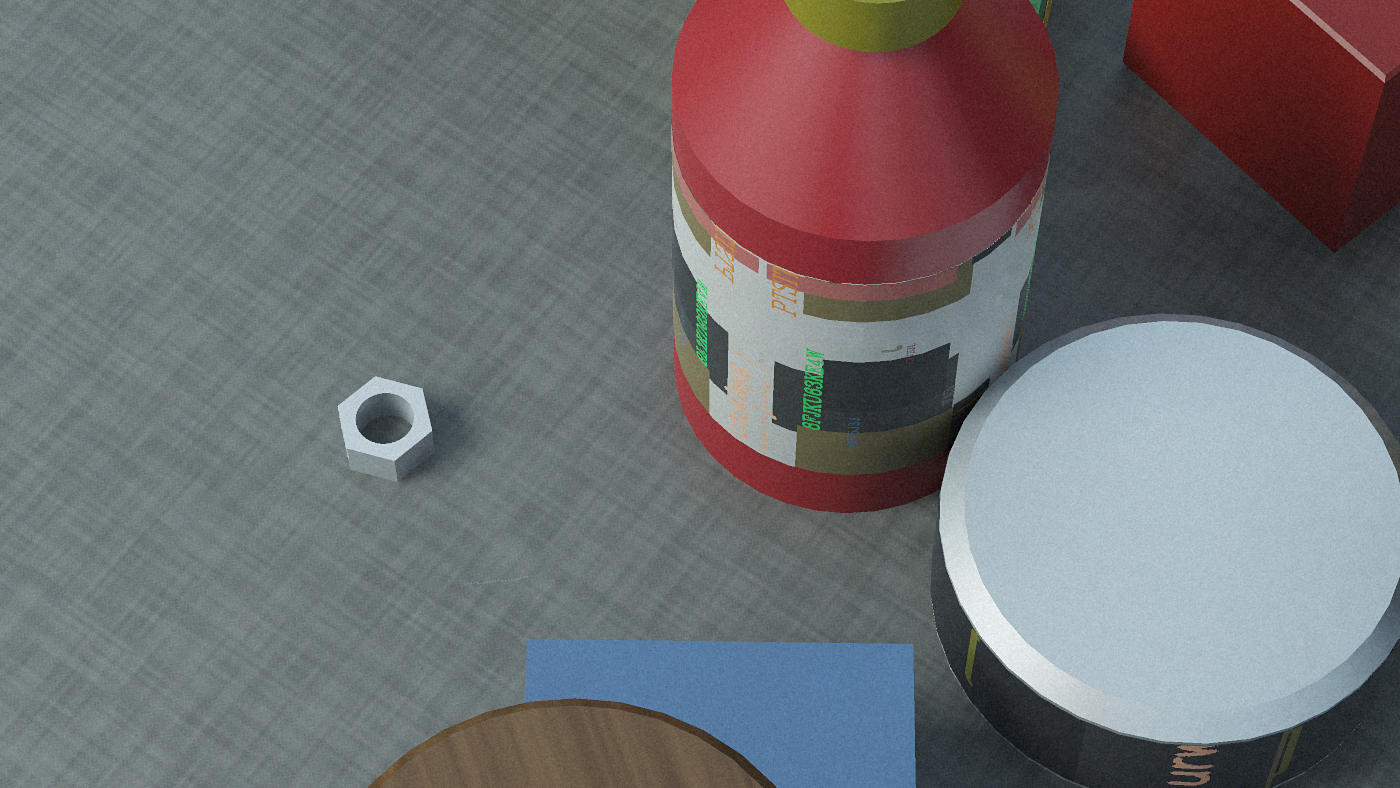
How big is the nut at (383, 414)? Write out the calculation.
Actual span: about 2.0 cm
Endpoints: (375, 376), (398, 480)
Span in the image = sqrt((398 - 375)^2 + (480 - 376)^2) = 107 px
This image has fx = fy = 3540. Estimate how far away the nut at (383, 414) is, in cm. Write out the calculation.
Distance from the camera = focal length * actual span / span in the image = 3540 * 2.0 / 107 = 66.2 cm
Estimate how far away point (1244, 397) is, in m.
0.628
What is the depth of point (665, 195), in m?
0.690
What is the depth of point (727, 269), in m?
0.599
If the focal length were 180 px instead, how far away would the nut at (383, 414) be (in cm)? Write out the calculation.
Distance from the camera = focal length * actual span / span in the image = 180 * 2.0 / 107 = 3.4 cm
